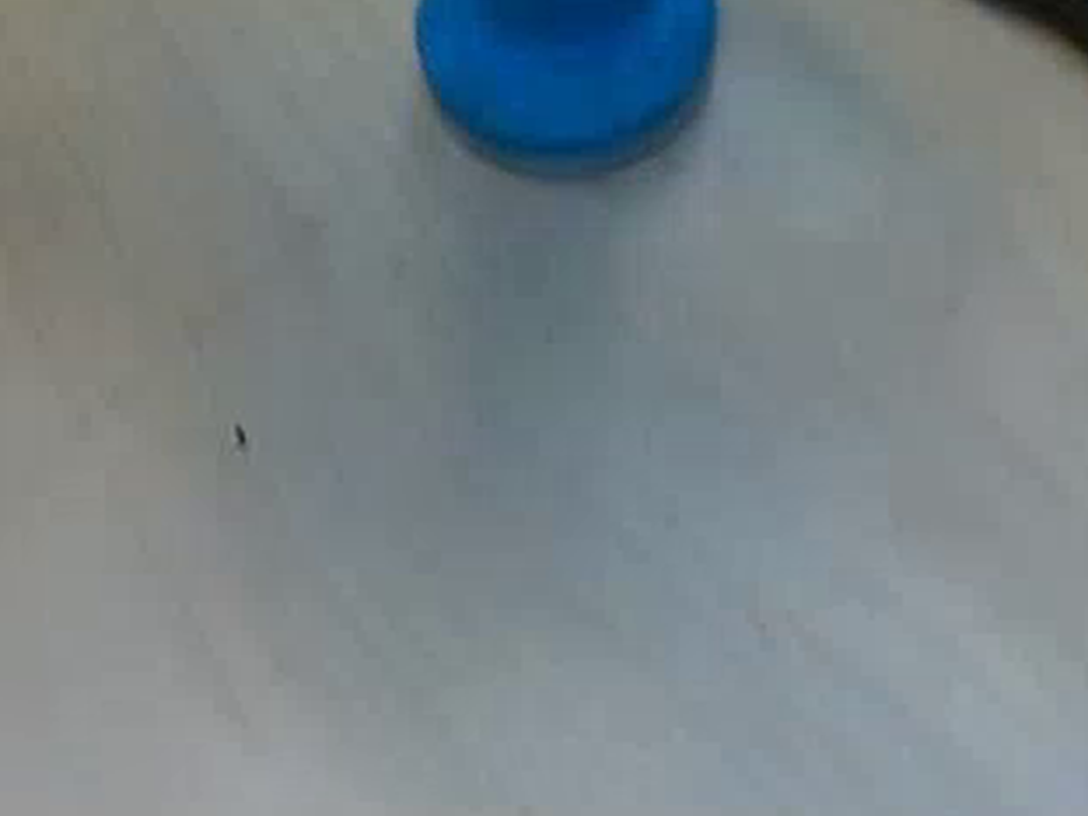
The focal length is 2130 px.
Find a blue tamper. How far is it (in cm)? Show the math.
Pixel: (564, 1)
Endpoints: (418, 7), (715, 7)
Apparent size = 715 − 418 = 297 px
Actual size ≈ 5.0 cm
Depth = focal length × actual size ÷ apparent size = 2130 × 5.0 ÷ 297 = 35.9 cm
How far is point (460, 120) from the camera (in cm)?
36.2
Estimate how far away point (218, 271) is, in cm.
36.4
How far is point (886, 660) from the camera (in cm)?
32.9
